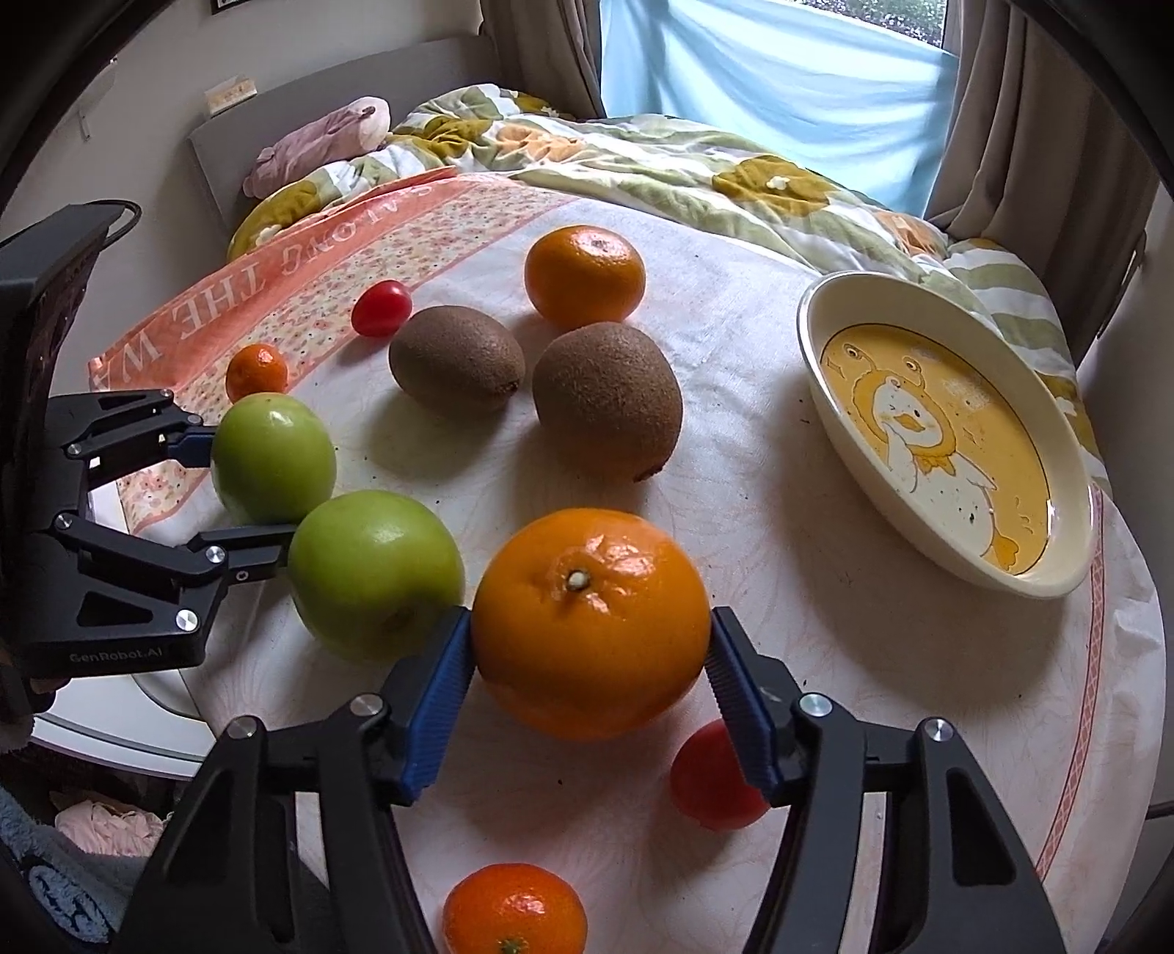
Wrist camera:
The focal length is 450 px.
greater camera distance (the bowl, the small orange fruit at pixel (x=588, y=624)) - The bowl
direct distance the small orange fruit at pixel (x=588, y=624)–the small red fruit at pixel (x=711, y=793) - 0.056 metres
the small orange fruit at pixel (x=588, y=624) width estimate - 0.056 metres
